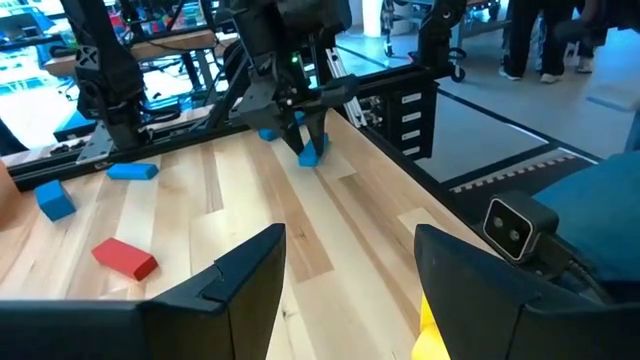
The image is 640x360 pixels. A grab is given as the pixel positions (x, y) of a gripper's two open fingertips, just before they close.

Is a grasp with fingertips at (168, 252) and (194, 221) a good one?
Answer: No

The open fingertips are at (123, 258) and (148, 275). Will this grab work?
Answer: No

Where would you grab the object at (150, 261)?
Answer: [[103, 277], [142, 244]]

